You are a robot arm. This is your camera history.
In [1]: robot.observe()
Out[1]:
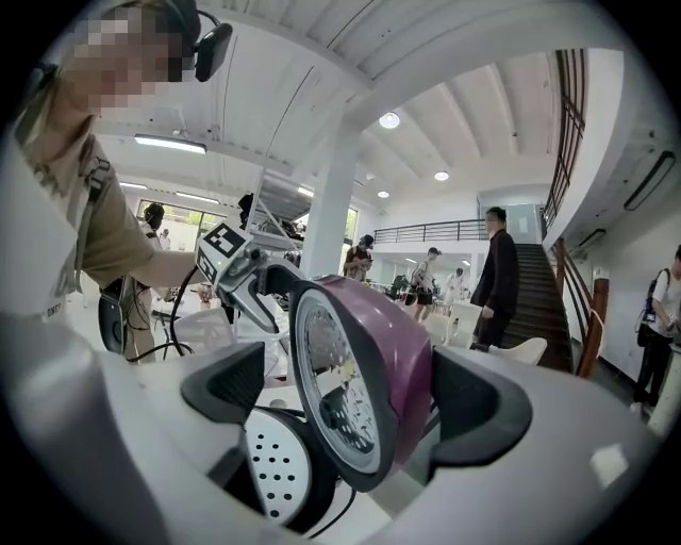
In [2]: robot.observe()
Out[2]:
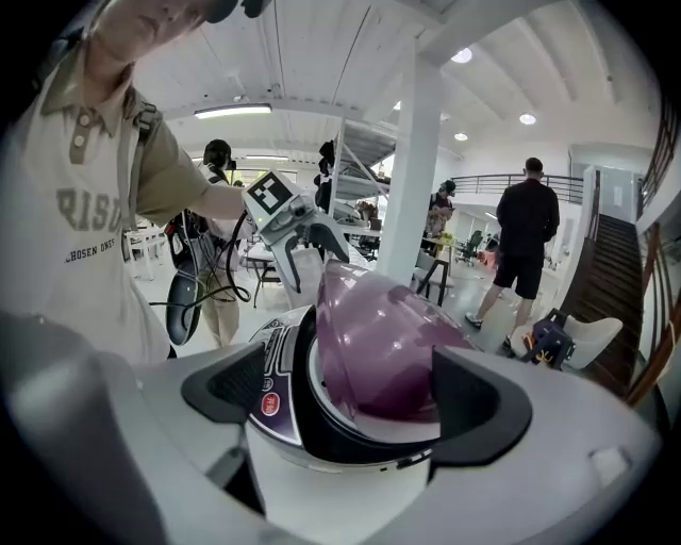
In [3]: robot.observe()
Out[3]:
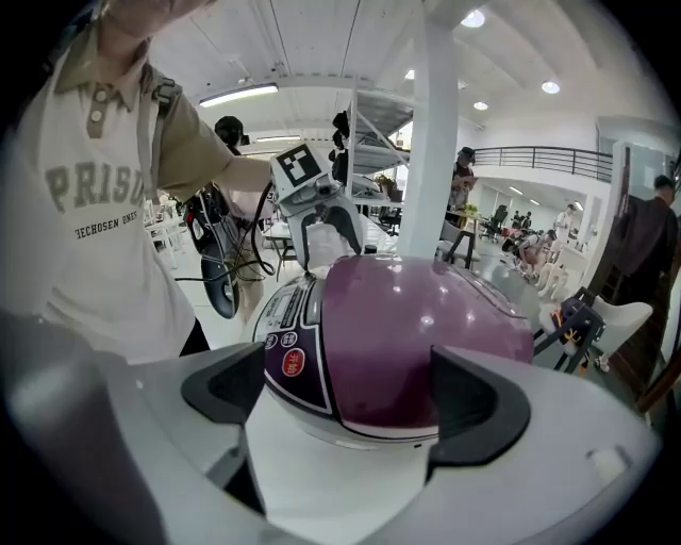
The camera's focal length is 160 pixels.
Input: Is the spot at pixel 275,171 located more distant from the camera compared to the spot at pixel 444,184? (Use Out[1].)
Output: no
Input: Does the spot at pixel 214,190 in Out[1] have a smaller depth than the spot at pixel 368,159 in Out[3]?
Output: no
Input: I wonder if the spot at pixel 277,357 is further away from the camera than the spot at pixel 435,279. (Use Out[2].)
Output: no
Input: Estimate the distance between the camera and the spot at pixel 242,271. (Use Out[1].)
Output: 23 cm
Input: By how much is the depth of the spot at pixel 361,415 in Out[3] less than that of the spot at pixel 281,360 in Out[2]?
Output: 8 cm
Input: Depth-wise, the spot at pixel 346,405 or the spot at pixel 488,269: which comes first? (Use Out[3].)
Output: the spot at pixel 346,405
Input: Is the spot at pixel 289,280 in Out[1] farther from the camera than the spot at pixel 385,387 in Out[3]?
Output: yes
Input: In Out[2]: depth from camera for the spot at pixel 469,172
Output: 515 cm
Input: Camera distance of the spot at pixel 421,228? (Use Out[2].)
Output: 112 cm
